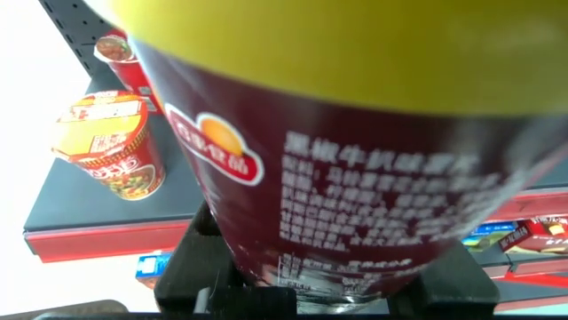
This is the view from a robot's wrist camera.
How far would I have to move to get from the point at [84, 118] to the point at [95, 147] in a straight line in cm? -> 4.1 centimeters.
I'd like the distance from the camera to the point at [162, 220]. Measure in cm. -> 33.3 centimeters.
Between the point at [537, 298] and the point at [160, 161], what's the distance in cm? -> 91.4 centimeters.
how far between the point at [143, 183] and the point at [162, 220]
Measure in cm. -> 4.6 centimeters.
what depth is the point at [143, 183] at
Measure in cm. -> 32.5 centimeters.
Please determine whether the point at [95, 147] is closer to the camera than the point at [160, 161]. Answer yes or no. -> Yes.
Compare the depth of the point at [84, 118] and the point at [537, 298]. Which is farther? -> The point at [537, 298].
